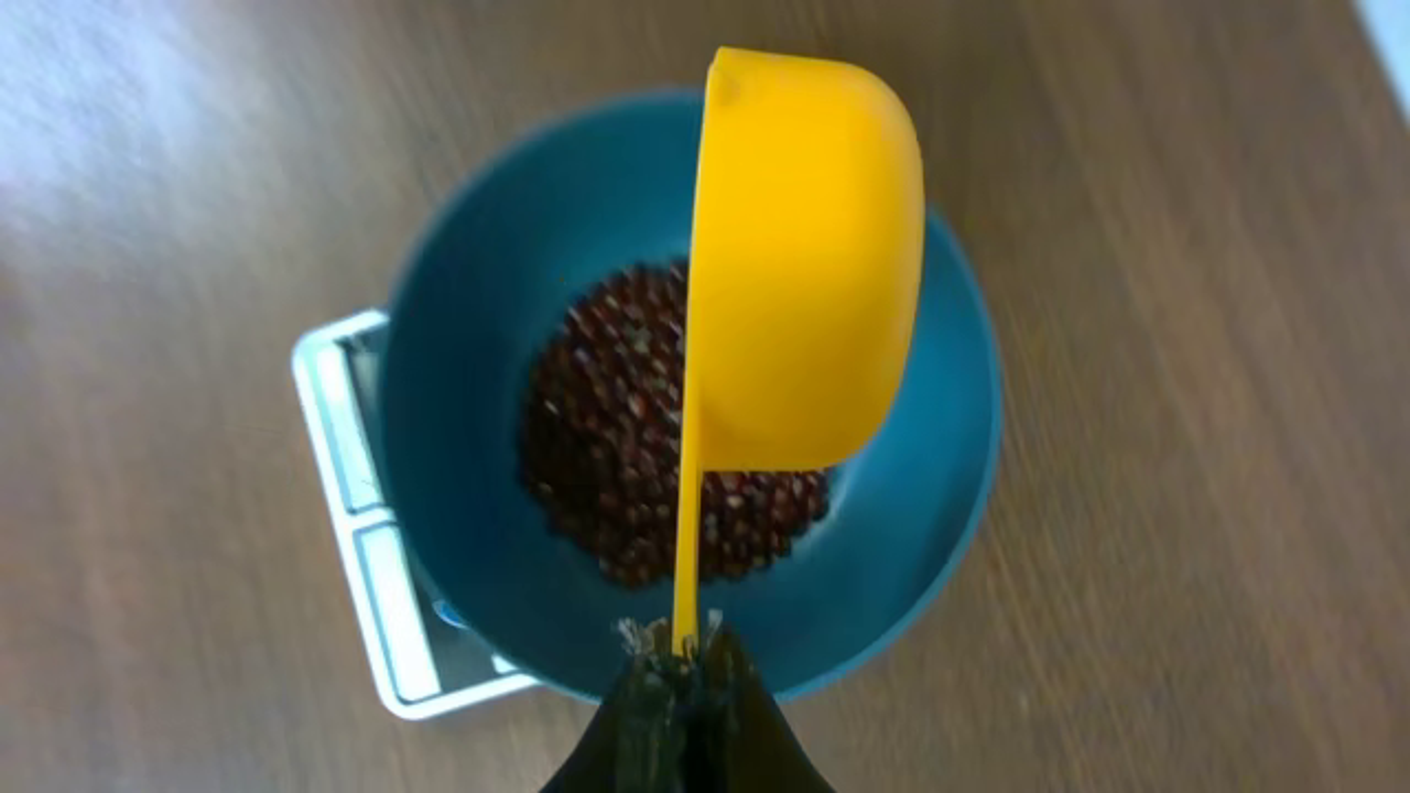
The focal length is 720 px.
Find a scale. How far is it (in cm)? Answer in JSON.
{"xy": [437, 672], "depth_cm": 26.3}
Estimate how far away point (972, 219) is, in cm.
30.8
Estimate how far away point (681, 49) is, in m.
0.32
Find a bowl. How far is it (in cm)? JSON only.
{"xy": [576, 208], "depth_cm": 23.3}
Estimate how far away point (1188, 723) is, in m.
0.28
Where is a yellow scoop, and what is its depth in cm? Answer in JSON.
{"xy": [809, 194], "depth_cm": 9.3}
